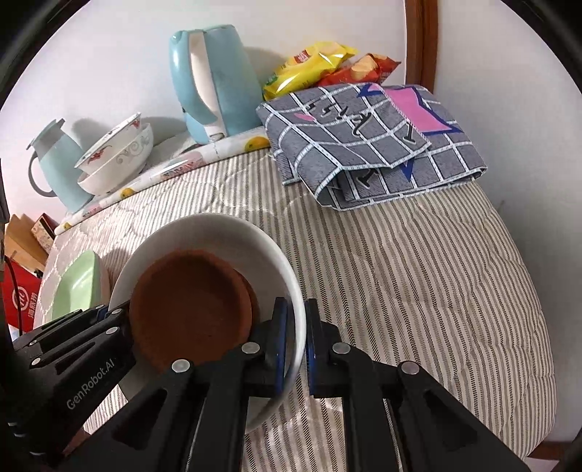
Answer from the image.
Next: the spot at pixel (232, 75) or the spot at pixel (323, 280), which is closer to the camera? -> The spot at pixel (323, 280), I think.
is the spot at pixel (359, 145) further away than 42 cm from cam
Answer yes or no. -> No.
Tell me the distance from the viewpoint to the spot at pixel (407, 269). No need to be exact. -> Around 19 cm.
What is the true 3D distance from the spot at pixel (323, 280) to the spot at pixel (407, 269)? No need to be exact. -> 8 cm or so.
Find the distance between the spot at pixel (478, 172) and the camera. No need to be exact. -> Around 20 cm.
